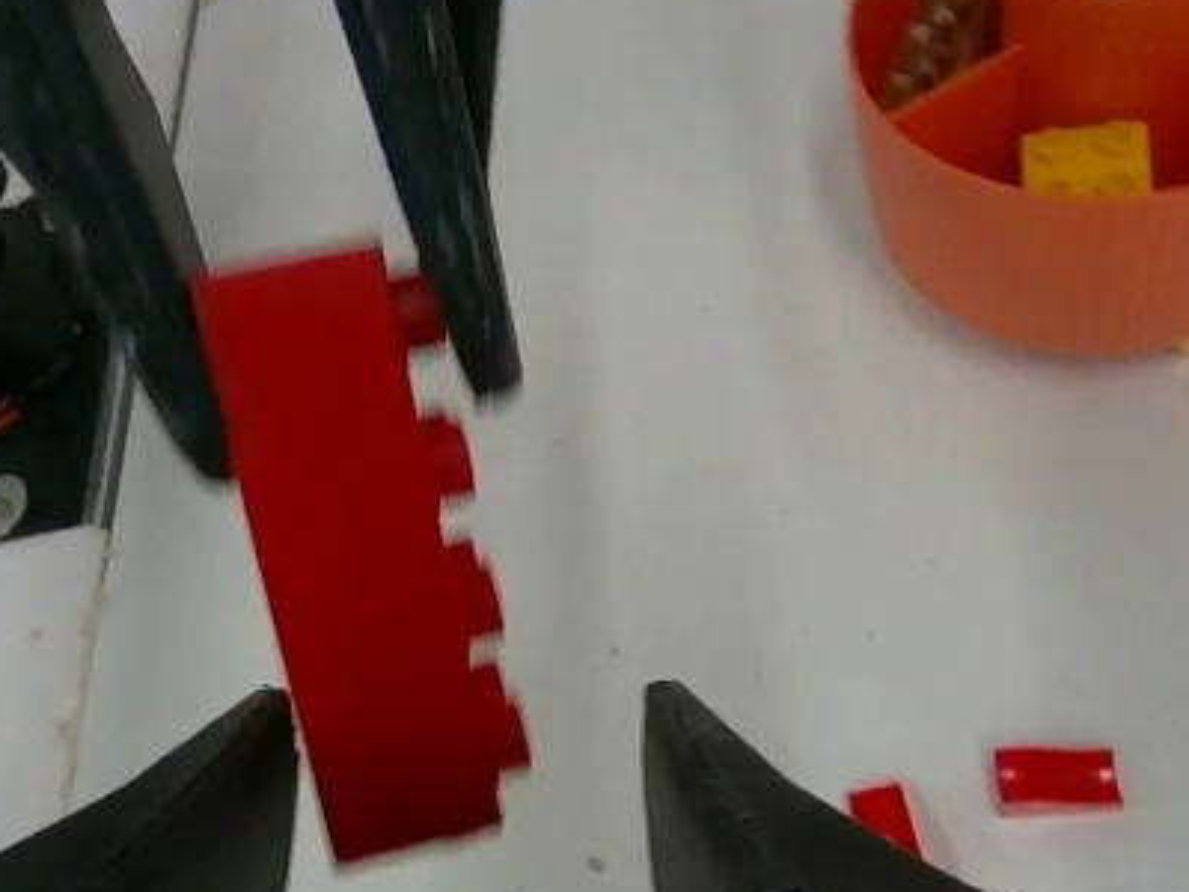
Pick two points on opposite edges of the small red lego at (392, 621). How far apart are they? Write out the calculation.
Real span ≈ 6.3 cm
Edge pixels: (304, 259), (446, 837)
Span in the image = √((446 - 304)² + (837 - 259)²) = 595 px
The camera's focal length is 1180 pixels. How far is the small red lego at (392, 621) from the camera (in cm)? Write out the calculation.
Distance from the camera = focal length · real span / span in the image = 1180 · 6.3 / 595 = 12.5 cm
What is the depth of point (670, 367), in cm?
43.0
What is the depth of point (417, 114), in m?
0.11
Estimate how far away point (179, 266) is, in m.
0.12
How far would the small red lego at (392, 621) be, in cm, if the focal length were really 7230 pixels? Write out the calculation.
Distance from the camera = focal length · real span / span in the image = 7230 · 6.3 / 595 = 76.6 cm
